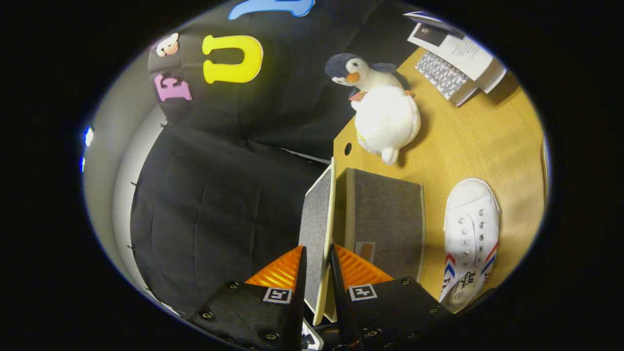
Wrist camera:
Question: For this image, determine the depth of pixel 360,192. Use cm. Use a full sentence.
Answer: From where the picture was taken, pixel 360,192 is about 19.1cm away.

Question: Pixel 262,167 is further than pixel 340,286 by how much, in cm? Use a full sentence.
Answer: The depth gap between pixel 340,286 and the farther pixel 262,167 is 91.5cm.

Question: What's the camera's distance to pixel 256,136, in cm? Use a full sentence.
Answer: The distance between the camera and pixel 256,136 comes out to 93.2cm.

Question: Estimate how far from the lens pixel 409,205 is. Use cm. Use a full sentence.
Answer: Looking through the camera, pixel 409,205 is about 22.5cm away.

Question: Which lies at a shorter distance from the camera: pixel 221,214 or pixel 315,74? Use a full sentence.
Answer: When pixel 221,214 and pixel 315,74 are compared by distance to the camera, the closer is pixel 315,74.

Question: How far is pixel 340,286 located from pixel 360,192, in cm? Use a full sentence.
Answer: The 3D distance between pixel 340,286 and pixel 360,192 comes to 13.5cm.

